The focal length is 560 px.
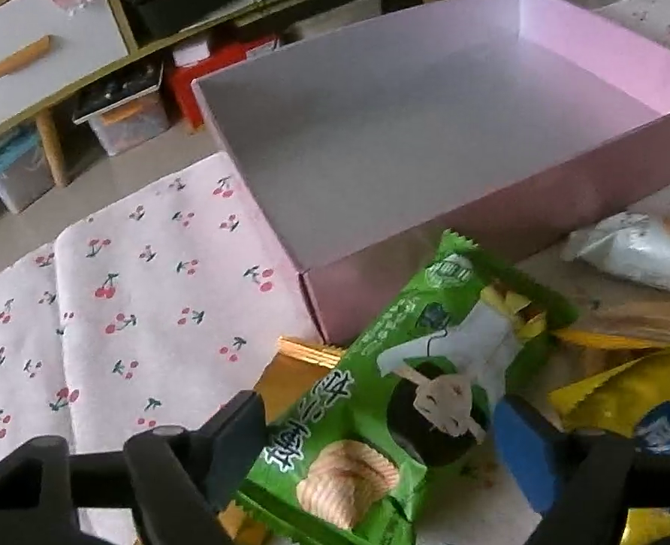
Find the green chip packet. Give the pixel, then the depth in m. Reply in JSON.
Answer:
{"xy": [385, 421], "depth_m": 0.149}

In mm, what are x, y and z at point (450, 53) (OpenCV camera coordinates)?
(80, -156, 370)

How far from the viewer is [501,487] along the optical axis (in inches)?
6.59

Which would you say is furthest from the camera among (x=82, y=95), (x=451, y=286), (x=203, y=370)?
(x=82, y=95)

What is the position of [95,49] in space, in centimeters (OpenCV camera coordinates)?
(-42.7, -38.8, 86.5)

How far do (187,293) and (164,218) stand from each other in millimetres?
66

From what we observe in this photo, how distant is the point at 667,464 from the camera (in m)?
0.08

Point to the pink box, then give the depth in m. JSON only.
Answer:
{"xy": [535, 195], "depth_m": 0.209}

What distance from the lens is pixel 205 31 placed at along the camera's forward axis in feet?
3.16

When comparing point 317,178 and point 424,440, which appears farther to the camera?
point 317,178

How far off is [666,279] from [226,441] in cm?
17.8

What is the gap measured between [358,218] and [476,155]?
0.252ft

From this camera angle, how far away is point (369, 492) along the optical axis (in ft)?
0.48

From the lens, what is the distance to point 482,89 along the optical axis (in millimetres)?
339

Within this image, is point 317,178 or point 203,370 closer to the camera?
point 203,370

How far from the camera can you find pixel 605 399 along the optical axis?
137 mm

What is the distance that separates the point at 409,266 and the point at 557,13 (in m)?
0.25

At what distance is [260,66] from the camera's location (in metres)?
0.33

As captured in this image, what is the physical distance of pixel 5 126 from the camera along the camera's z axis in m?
0.87
